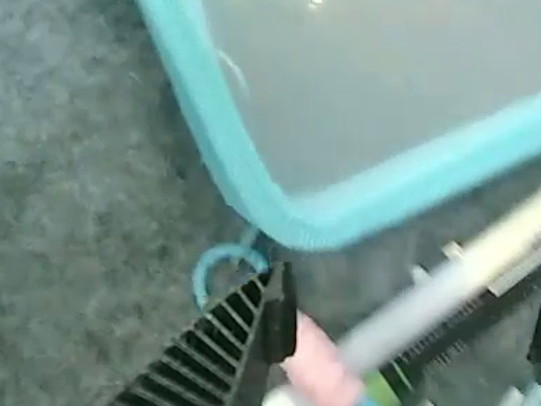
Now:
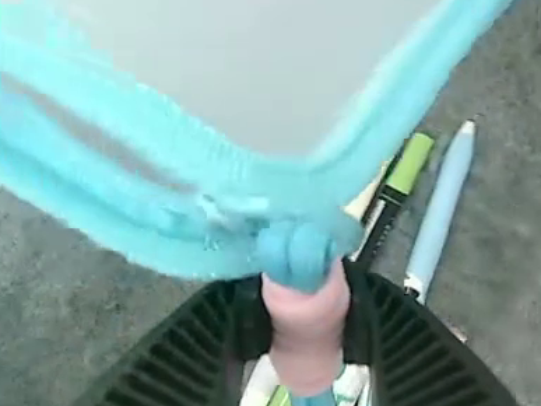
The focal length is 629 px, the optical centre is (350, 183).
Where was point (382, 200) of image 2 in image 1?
out of view
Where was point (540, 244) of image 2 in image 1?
out of view
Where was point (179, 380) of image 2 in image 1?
on the gripper
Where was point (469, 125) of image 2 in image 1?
out of view
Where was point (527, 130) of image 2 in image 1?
out of view
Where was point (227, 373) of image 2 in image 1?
on the gripper
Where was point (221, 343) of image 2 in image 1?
on the gripper
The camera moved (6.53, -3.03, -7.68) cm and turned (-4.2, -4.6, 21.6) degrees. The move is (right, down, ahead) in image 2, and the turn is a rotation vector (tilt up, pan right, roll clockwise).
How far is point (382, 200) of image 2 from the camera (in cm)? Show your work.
Match in image 1: out of view, so can't triangulate
Estimated depth: about 26.1 cm
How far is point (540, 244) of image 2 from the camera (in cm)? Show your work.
Match in image 1: out of view, so can't triangulate
Estimated depth: about 26.9 cm
